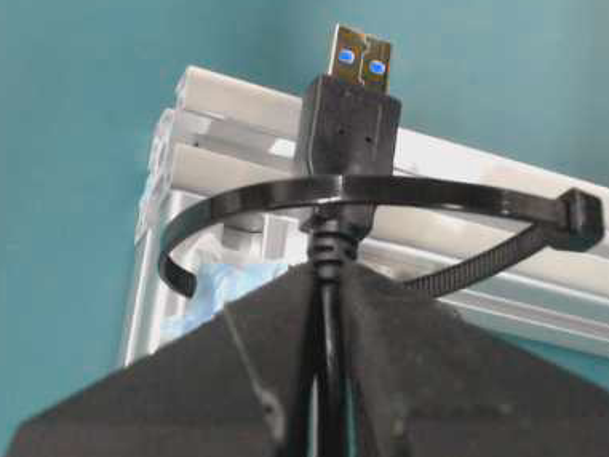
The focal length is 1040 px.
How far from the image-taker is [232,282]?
0.563 ft

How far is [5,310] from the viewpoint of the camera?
0.19 m

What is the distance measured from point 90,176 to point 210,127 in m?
0.03

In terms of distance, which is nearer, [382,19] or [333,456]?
[333,456]

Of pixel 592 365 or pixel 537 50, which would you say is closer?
pixel 592 365

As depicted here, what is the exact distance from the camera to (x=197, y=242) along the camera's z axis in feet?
0.58

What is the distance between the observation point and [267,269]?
0.590 ft

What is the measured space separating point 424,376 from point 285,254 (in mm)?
97

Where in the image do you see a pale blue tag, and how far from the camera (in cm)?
(221,288), 17.1 cm

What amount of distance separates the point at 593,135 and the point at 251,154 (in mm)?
107

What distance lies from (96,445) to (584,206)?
0.286ft

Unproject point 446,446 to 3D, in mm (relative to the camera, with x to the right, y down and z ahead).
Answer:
(11, 16, 77)

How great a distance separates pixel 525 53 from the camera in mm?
263

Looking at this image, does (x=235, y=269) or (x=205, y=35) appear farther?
(x=205, y=35)

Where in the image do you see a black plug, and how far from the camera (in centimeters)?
[350,119], 16.6 centimeters

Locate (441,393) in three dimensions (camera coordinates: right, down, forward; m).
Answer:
(0.012, 0.014, 0.087)

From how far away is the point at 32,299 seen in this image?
19.5 cm

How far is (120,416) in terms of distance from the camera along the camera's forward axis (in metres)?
0.08

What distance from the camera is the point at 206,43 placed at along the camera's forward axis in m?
0.23

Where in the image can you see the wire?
(333, 336)
